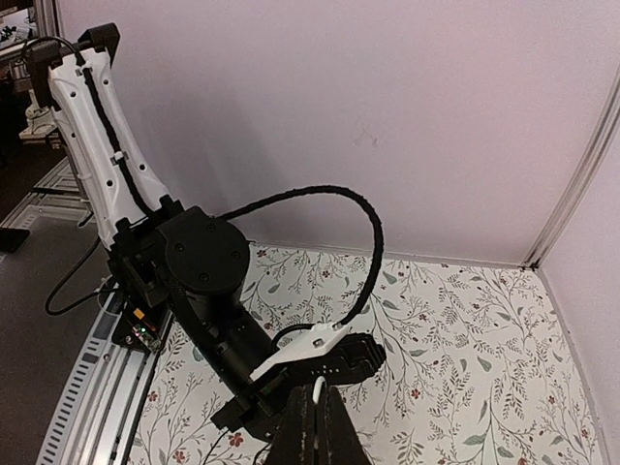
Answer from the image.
The spot at pixel <135, 399> sits 14.4 inches from the camera.
In this image, the depth of the spot at pixel <58, 435> is roughly 11.7 inches.
The depth of the spot at pixel <573, 221> is 21.2 inches.
The spot at pixel <69, 178> and the spot at pixel <58, 435> sit about 27.3 inches from each other.
By my estimate, the spot at pixel <516, 289> is 22.4 inches from the camera.
The distance from the camera to the spot at pixel <188, 284> is 7.8 inches.
The estimated depth of the spot at pixel <69, 178> from the camera is 29.1 inches.
